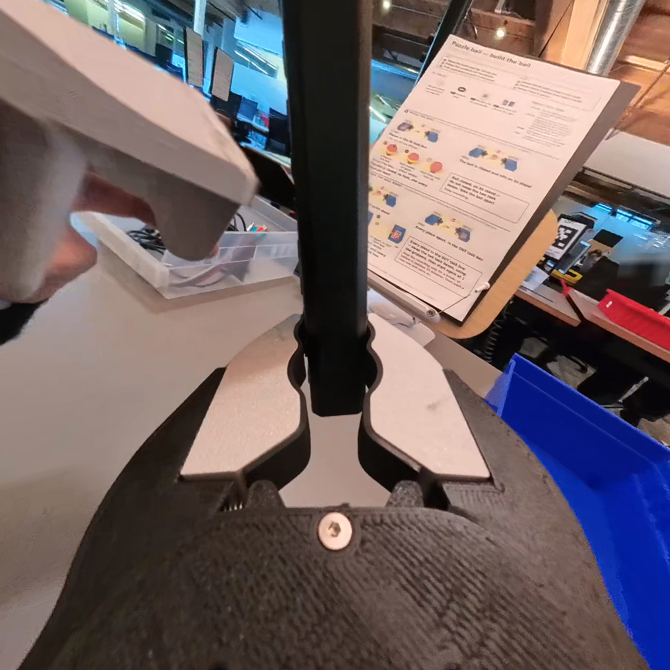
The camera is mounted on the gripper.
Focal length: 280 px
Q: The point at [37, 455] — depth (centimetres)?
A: around 19.8 centimetres
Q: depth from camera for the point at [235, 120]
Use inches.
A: around 130.5 inches
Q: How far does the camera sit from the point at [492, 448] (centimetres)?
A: around 6.9 centimetres
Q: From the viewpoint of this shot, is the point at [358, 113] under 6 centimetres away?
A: no
